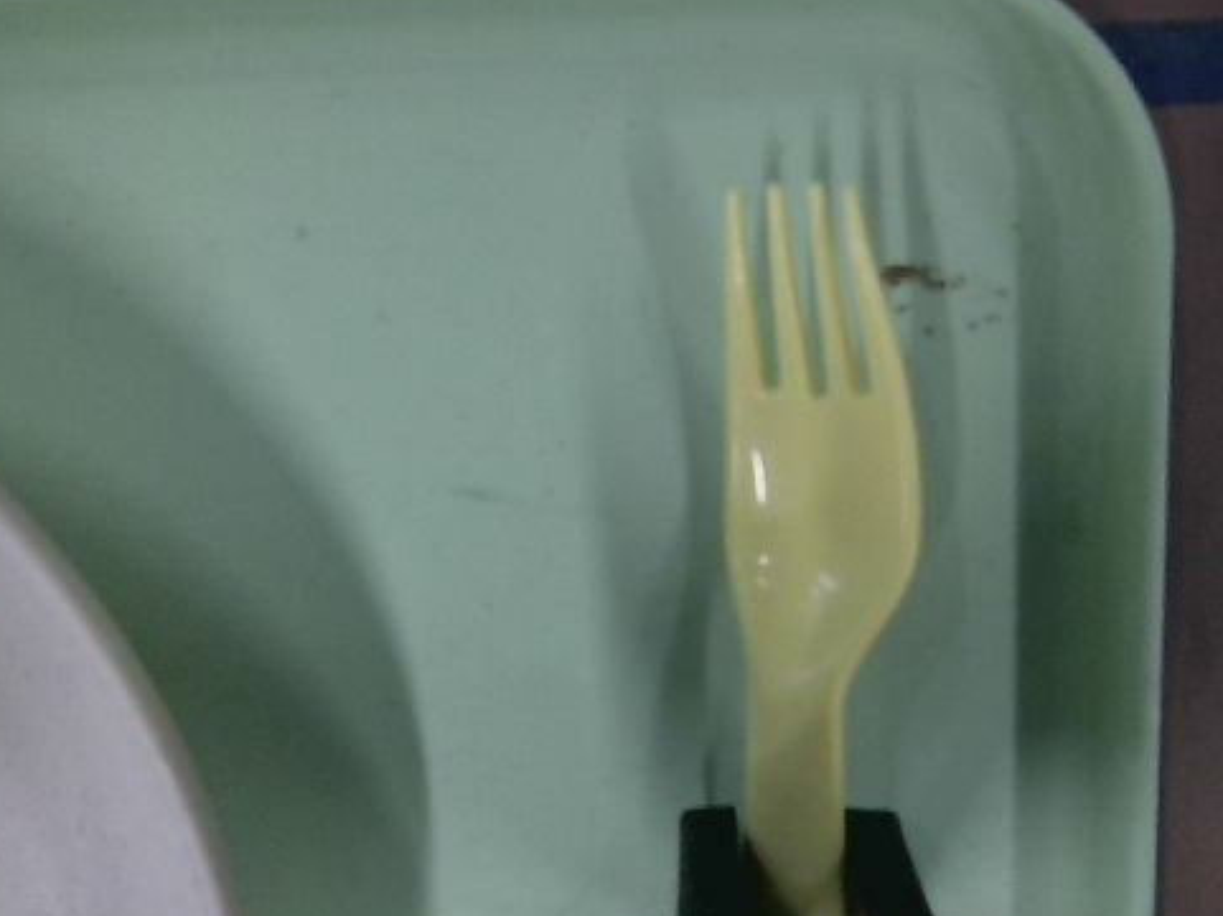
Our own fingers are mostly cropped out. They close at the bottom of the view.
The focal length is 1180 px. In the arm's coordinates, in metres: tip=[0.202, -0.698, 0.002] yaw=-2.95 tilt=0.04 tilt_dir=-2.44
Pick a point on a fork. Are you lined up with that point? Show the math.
Fork: pixel (825, 487)
Where the gripper would land: (790, 889)
Error right in the image ≈ 0.004 m
Error up in the image ≈ 0.056 m
Image right, in the arm's axes = (cos(yaw), sin(yaw)) = (cos(-2.95), sin(-2.95)) = (-0.982, -0.190)
Image up, in the arm's axes = (-sin(yaw), cos(yaw)) = (0.190, -0.982)
Move = error right · image right + error up · image up = 0.004 · (-0.982, -0.190) + 0.056 · (0.190, -0.982) = (0.007, -0.056) m
Target = tip + move = (0.202, -0.698) + (0.007, -0.056) = (0.209, -0.754) m
Length of the move = √(0.007² + (-0.056)²) = 0.056 m
Lined up (within 0.02 m)? 0.056 ≥ 0.02, so no
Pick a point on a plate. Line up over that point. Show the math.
Plate: pixel (54, 907)
Where the gripper would land: (790, 889)
Error right in the image ≈ -0.097 m
Error up in the image ≈ 0.003 m
Image right, in the arm's axes = (cos(yaw), sin(yaw)) = (cos(-2.95), sin(-2.95)) = (-0.982, -0.190)
Image up, in the arm's axes = (-sin(yaw), cos(yaw)) = (0.190, -0.982)
Move = error right · image right + error up · image up = -0.097 · (-0.982, -0.190) + 0.003 · (0.190, -0.982) = (0.096, 0.015) m
Target = tip + move = (0.202, -0.698) + (0.096, 0.015) = (0.298, -0.683) m
Length of the move = √(0.096² + 0.015²) = 0.097 m
Lined up already (within 0.02 m)? 0.097 ≥ 0.02, so no
